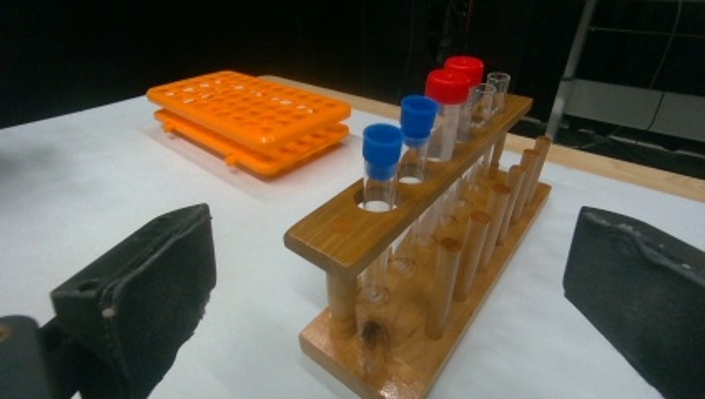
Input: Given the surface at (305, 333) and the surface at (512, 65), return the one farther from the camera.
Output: the surface at (512, 65)
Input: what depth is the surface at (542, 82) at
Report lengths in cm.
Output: around 194.8 cm
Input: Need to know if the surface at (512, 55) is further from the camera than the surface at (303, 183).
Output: yes
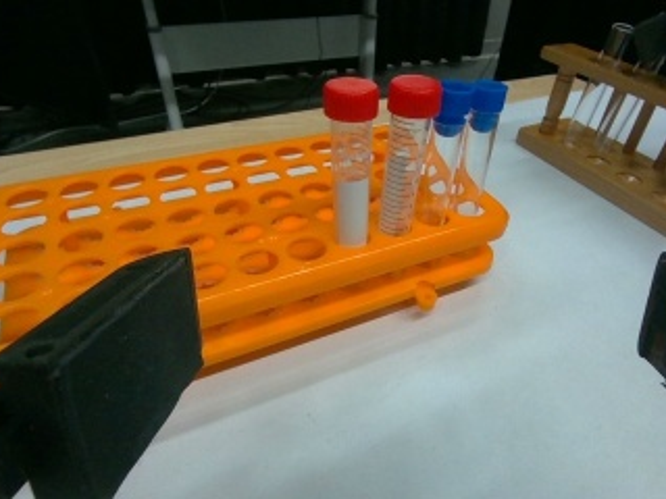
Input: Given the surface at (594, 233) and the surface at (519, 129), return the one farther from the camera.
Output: the surface at (519, 129)
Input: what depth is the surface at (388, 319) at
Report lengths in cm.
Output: around 23.8 cm
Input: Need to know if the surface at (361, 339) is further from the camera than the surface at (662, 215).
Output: no
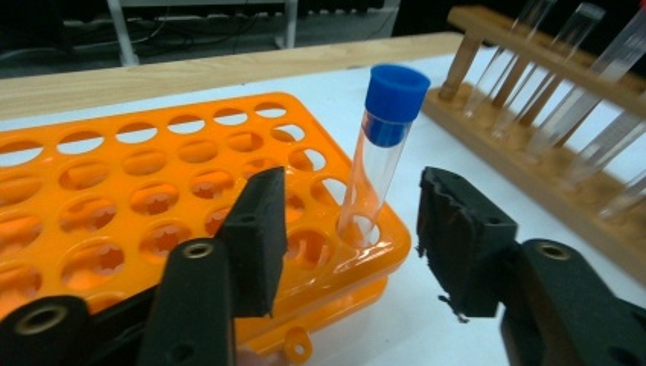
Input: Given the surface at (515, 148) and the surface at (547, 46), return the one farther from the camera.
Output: the surface at (515, 148)
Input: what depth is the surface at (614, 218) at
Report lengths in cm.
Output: around 21.1 cm
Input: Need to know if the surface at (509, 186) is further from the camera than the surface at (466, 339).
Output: yes
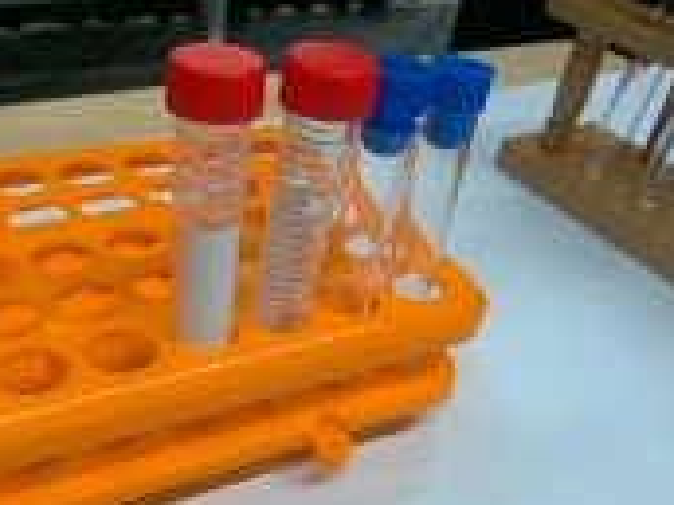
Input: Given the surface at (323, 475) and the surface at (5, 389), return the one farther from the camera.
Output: the surface at (323, 475)
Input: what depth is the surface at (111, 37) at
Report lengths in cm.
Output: around 219.5 cm
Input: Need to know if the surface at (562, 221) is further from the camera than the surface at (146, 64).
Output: no
